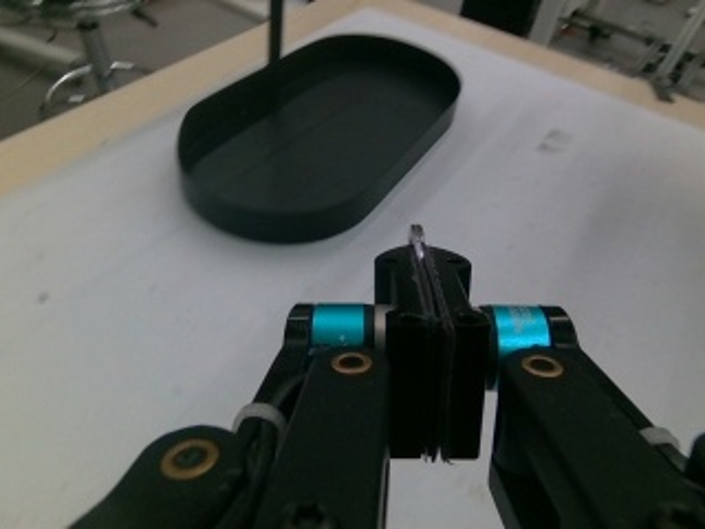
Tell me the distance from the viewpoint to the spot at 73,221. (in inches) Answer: 12.2 inches, roughly.
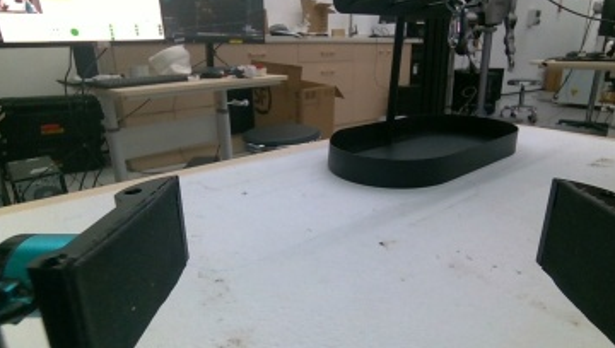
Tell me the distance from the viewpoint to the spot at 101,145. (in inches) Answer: 97.4 inches, roughly.
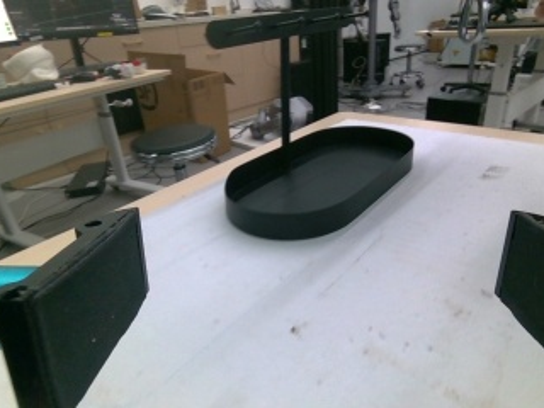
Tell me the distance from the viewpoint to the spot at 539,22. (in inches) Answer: 65.0 inches, roughly.
